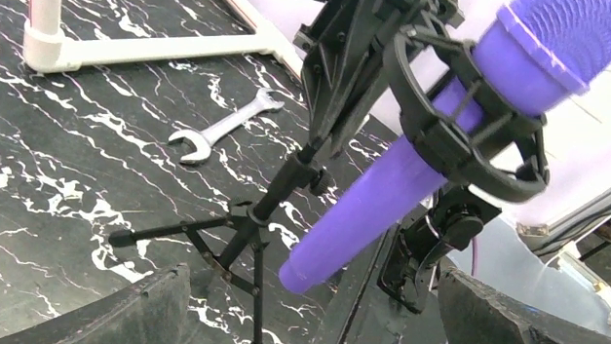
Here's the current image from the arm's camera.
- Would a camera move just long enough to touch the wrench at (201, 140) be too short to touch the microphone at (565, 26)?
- no
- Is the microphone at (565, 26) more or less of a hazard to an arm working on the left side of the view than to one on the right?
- less
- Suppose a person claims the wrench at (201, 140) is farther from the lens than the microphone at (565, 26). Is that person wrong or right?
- right
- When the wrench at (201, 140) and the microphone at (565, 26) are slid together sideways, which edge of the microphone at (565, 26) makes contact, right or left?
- left
